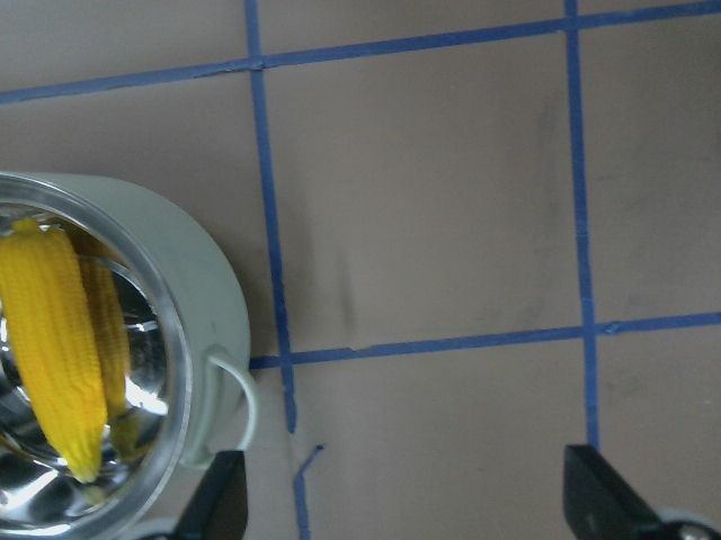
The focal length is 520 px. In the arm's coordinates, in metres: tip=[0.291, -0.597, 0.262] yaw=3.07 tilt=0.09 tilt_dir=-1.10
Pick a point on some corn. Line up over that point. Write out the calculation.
Corn: at (43, 297)
Going straight down, the gripper lands at: (395, 333)
Error right in the image ≈ -0.212 m
Error up in the image ≈ 0.043 m
Image right, in the arm's axes = (cos(yaw), sin(yaw)) = (cos(3.07), sin(3.07)) = (-0.997, 0.072)
Image up, in the arm's axes = (-sin(yaw), cos(yaw)) = (-0.072, -0.997)
Move = error right · image right + error up · image up = -0.212 · (-0.997, 0.072) + 0.043 · (-0.072, -0.997) = (0.208, -0.058) m
Target = tip + move = (0.291, -0.597) + (0.208, -0.058) = (0.499, -0.655) m
Distance to move = √(0.208² + (-0.058)²) = 0.216 m
Already lined up (within 0.02 m)? 0.216 ≥ 0.02, so no
